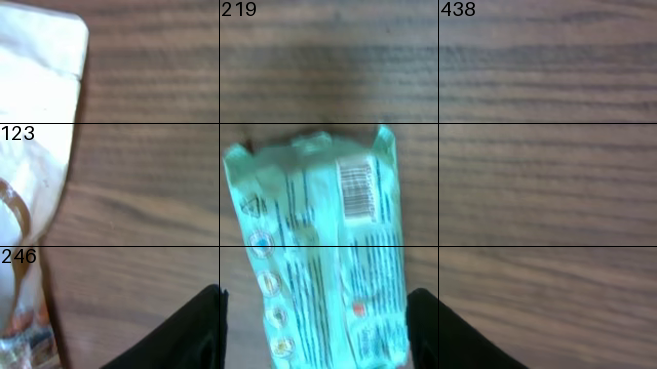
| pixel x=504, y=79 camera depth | 0.15 m |
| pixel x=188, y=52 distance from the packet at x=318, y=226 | 0.10 m |
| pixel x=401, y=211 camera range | 0.17 m |
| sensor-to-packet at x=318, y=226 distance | 0.14 m |
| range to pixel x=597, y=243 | 0.17 m |
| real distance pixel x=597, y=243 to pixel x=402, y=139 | 0.11 m |
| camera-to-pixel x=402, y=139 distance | 0.16 m |
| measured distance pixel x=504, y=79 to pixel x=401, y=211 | 0.08 m |
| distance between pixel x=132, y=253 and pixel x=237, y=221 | 0.06 m |
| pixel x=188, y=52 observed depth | 0.16 m |
